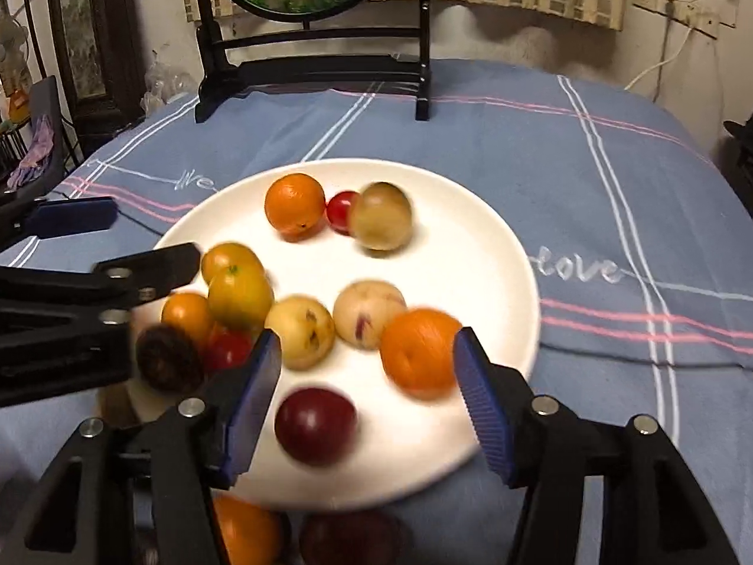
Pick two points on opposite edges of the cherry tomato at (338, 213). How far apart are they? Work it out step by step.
Actual size ≈ 2.9 cm
Opposite edges: (335, 230), (344, 191)
Size in pixels = √((344 − 335)² + (230 − 191)²) = 40 px
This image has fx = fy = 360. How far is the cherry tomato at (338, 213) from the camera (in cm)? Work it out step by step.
Depth = focal length × actual size ÷ size in pixels = 360 × 2.9 ÷ 40 = 26.1 cm
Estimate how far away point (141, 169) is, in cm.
39.1
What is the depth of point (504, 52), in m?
0.940
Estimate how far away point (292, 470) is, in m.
0.147
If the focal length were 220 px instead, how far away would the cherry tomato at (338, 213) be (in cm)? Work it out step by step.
Depth = focal length × actual size ÷ size in pixels = 220 × 2.9 ÷ 40 = 15.9 cm
